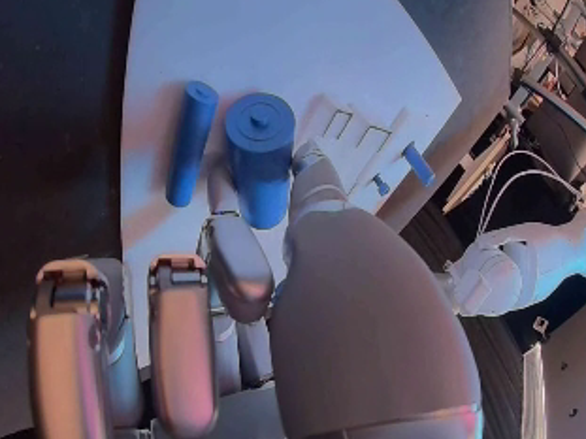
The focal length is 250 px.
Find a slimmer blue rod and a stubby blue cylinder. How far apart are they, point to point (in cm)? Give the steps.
Slimmer blue rod: at (189, 140), depth: about 9.8 cm
Stubby blue cylinder: at (262, 147), depth: about 10.7 cm
Difference across the image: about 3.0 cm
Depth difference = 10.7 - 9.8 = 0.9 cm
Straight-line distance = sqrt(difference across the image^2 + depth difference^2) = sqrt(3.0^2 + 0.9^2) = 3.1 cm
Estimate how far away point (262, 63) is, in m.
0.11
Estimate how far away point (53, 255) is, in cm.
10.8
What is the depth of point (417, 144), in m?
0.29
